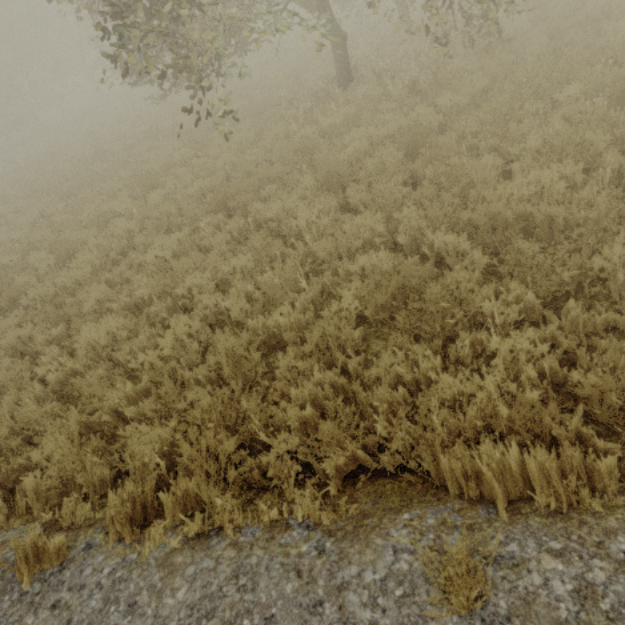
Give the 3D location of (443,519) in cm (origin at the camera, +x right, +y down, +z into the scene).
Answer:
(85, 135, 297)

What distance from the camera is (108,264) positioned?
7.80 metres

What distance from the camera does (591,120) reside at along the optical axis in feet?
20.4

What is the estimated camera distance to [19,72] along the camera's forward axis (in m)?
28.6

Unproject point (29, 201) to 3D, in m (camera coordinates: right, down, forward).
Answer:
(-8.92, -3.50, 12.62)

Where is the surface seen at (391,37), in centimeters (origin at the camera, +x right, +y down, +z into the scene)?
(289, -1026, 1567)

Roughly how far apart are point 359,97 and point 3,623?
1055cm

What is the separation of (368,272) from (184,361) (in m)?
2.54

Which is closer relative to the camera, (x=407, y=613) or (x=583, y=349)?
(x=407, y=613)

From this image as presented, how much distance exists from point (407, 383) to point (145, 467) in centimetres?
258

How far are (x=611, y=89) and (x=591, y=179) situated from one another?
105 inches

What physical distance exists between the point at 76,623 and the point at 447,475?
9.14 feet

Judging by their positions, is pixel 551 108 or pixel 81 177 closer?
pixel 551 108

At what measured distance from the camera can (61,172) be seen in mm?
15273

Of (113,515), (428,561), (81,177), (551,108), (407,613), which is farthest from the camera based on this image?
(81,177)

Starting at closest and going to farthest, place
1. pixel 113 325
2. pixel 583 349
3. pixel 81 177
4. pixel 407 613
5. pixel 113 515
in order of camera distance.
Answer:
pixel 407 613
pixel 113 515
pixel 583 349
pixel 113 325
pixel 81 177

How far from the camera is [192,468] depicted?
3.54 metres

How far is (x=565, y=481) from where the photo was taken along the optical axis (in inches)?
119

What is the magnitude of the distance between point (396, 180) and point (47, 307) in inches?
241

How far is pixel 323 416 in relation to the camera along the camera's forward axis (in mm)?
4273

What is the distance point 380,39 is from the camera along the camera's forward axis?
14495 mm

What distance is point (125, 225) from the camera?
28.1ft
